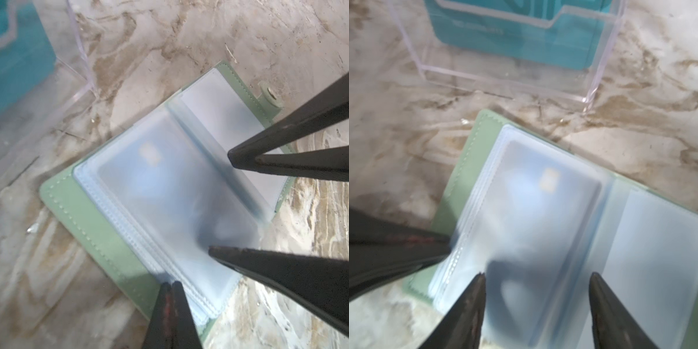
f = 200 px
<question>How far does the camera sit from the card holder located at 456,193?</question>
<answer>about 10.7 cm</answer>
<question>Measure the sideways offset of the card holder located at 456,193 from the jaws.</question>
<answer>left 4.3 cm</answer>
